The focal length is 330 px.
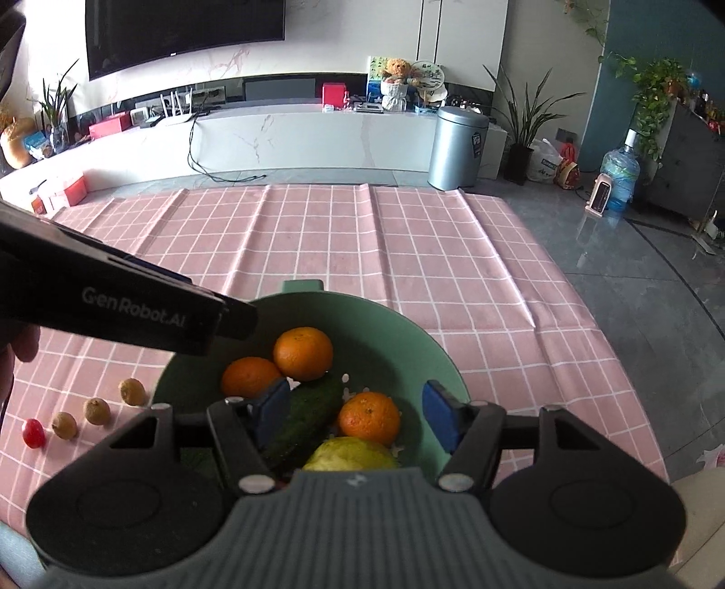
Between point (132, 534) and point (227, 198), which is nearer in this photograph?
point (132, 534)

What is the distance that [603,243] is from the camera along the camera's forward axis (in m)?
1.365

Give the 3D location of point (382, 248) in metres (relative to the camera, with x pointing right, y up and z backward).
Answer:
(0.031, 0.074, -0.430)

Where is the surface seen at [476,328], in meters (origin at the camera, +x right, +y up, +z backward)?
(0.124, -0.024, -0.339)

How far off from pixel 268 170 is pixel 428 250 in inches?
56.30

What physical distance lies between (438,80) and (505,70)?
18.06 inches

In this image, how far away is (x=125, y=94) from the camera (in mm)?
1354

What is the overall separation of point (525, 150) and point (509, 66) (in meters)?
0.533

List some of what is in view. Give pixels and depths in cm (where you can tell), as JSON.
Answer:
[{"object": "yellow-green fruit", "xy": [349, 456], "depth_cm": 18.0}, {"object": "red cherry tomato", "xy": [33, 433]}, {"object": "green bowl", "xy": [408, 345], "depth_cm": 23.7}, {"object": "dark green cucumber", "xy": [313, 408], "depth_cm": 22.6}]

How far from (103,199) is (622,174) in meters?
3.091

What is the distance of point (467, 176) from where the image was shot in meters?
1.459

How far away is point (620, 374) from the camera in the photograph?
298 mm

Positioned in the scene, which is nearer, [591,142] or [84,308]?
[84,308]

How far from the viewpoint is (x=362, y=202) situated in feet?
1.708

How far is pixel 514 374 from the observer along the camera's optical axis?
298mm

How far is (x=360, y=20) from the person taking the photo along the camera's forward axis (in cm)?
128.2

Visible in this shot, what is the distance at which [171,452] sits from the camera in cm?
6.1

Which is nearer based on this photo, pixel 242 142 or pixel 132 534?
pixel 132 534
